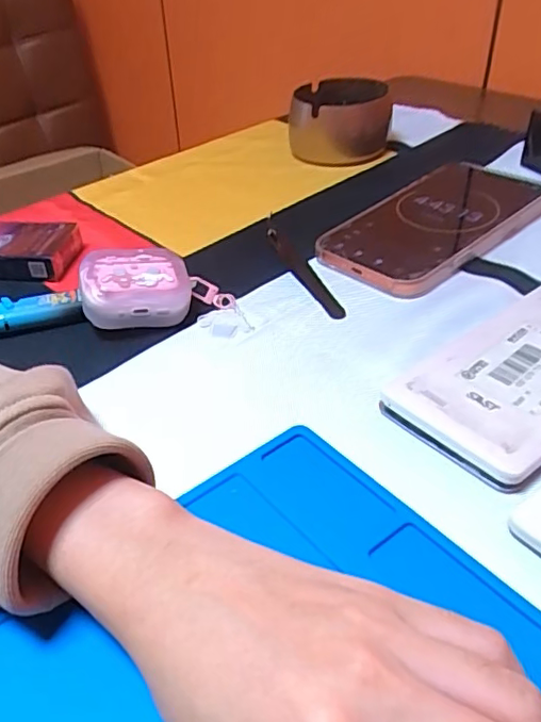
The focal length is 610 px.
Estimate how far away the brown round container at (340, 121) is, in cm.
53.4
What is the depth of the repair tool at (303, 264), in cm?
40.6
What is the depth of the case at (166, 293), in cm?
37.3
